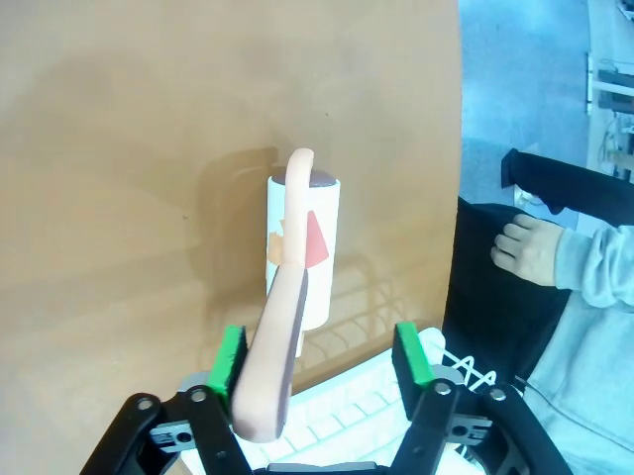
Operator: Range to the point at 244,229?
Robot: 239 millimeters
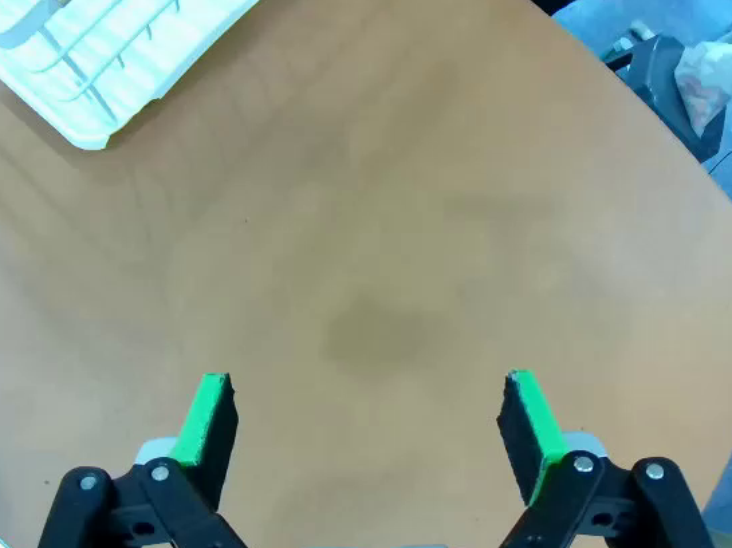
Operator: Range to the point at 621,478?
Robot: 96 millimeters
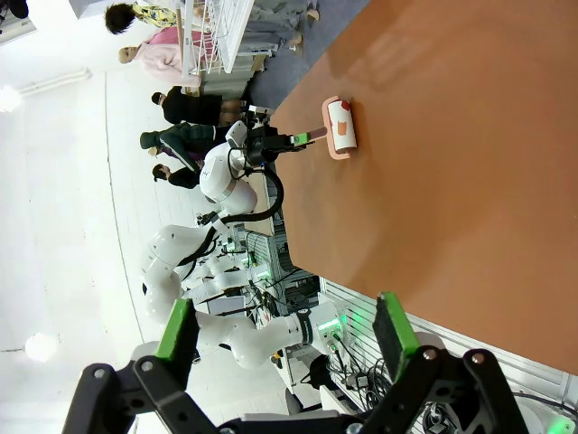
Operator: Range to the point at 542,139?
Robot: 284 millimeters
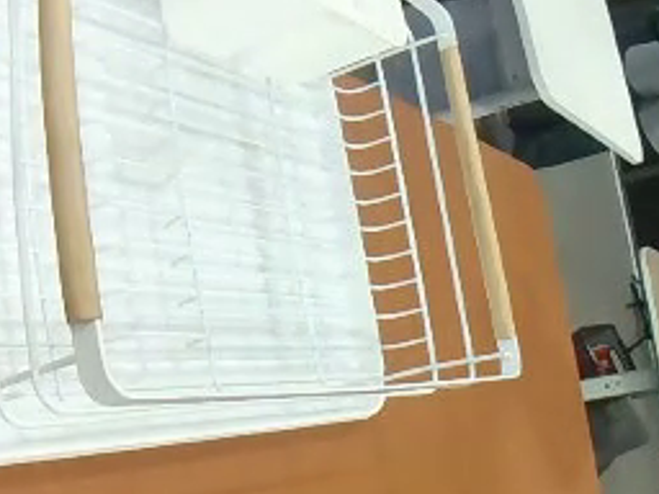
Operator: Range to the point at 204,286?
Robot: 616 millimeters
